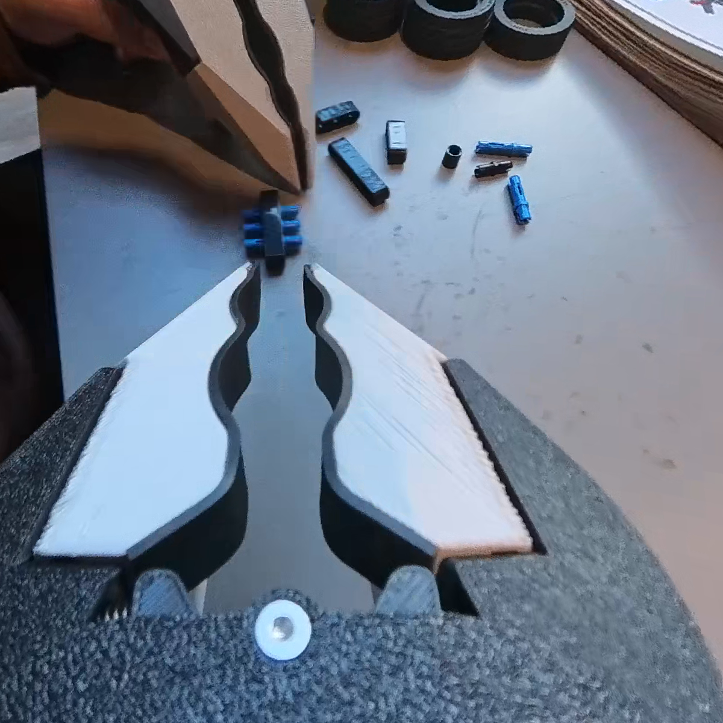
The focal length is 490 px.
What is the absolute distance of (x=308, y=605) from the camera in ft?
0.495

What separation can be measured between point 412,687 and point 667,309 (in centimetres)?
19.8

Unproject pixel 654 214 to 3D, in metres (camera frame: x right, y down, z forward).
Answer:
(0.121, -0.066, 0.225)

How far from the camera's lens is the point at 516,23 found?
0.809 feet

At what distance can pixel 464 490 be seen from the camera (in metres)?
0.077

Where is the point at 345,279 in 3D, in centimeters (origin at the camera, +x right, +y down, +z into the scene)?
(-0.9, -3.5, 19.7)

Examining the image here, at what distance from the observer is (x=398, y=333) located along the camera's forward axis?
0.354 feet

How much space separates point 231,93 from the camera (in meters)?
0.170

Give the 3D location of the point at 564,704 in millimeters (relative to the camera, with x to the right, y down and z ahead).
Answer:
(18, 32, 53)

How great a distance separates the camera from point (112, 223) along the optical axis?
0.635 feet

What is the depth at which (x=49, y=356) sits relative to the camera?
24.8 centimetres

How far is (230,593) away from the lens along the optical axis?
0.150 m

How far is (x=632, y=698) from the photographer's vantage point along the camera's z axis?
5.9 centimetres
